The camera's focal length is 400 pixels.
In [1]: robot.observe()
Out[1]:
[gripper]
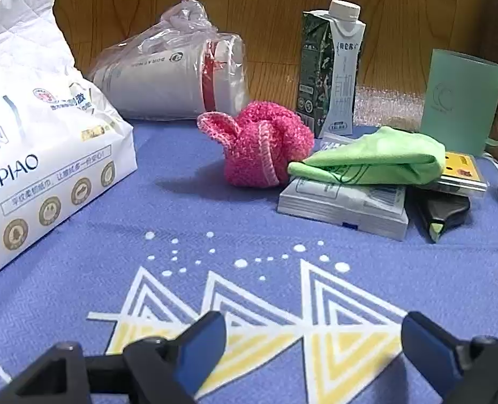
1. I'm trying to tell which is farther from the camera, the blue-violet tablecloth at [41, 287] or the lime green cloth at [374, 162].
It would be the lime green cloth.
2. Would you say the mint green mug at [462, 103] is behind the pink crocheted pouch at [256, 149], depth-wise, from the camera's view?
yes
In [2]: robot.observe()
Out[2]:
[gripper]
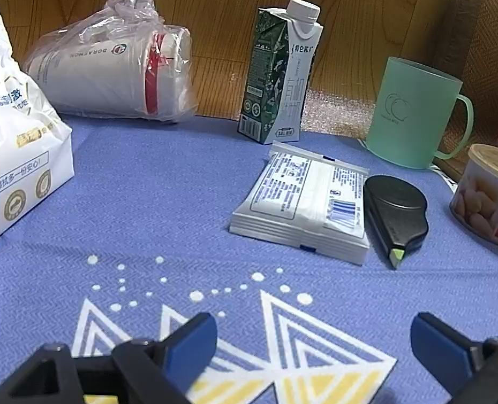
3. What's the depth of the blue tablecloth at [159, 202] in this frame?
About 24.1 cm from the camera.
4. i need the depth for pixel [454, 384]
Roughly 9.2 cm.
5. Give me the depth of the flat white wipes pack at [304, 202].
Depth: 23.4 cm.
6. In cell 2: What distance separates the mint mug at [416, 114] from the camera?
Approximately 34.9 cm.
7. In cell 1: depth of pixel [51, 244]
Approximately 20.9 cm.
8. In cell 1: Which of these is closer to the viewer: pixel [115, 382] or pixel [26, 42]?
Pixel [115, 382] is nearer.
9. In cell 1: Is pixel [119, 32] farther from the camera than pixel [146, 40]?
yes
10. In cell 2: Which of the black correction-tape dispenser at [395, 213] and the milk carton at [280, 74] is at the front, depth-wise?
It's the black correction-tape dispenser.
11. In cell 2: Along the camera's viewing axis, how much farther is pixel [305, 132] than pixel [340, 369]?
That's about 25.3 cm.
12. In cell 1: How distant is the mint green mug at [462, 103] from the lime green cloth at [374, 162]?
It comes to 18.0 cm.
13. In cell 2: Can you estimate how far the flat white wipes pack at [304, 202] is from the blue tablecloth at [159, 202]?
Roughly 8.8 cm in a straight line.
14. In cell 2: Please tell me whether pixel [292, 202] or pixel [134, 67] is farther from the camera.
That's pixel [134, 67].
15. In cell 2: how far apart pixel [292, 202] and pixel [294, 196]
roughly 0.8 cm
